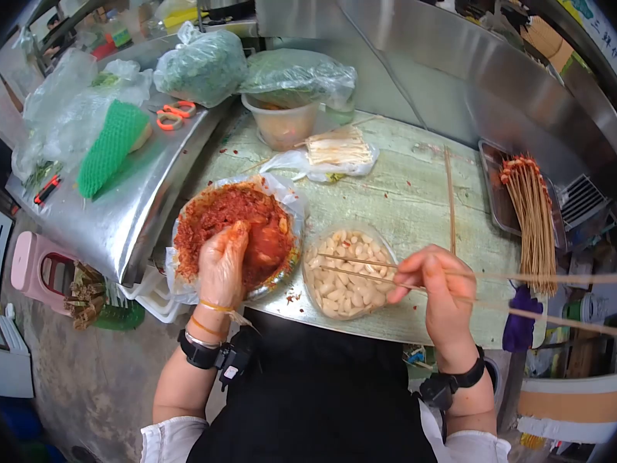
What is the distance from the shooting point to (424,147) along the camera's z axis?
1.773 ft

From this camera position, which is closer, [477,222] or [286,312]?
[286,312]

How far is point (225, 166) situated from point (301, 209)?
0.240 meters

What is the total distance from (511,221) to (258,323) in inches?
31.93

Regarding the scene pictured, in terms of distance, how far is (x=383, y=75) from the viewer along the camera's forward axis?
0.532 meters

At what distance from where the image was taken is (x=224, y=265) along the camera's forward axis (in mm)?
275

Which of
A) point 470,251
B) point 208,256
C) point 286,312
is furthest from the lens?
point 470,251

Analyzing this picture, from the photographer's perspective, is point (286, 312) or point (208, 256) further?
point (286, 312)

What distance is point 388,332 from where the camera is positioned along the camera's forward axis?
0.378 m

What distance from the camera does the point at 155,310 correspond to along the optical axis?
0.659 metres

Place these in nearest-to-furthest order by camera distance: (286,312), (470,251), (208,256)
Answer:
1. (208,256)
2. (286,312)
3. (470,251)

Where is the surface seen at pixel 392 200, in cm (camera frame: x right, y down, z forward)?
(17.6, -6.6, 47.4)

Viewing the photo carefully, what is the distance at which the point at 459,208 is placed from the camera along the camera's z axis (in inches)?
18.67

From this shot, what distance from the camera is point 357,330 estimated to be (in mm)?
377

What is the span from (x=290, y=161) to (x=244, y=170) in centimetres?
10.5

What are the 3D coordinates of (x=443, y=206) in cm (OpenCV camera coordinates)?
(30.3, -5.6, 47.3)

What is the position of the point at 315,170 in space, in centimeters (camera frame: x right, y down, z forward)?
(1.5, -12.3, 46.7)

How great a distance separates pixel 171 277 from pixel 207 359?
149 millimetres

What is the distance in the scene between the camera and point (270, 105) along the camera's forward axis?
1.553 feet

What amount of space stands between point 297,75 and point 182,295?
1.381 feet

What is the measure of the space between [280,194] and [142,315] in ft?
3.111

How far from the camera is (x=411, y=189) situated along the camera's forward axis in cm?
48.8
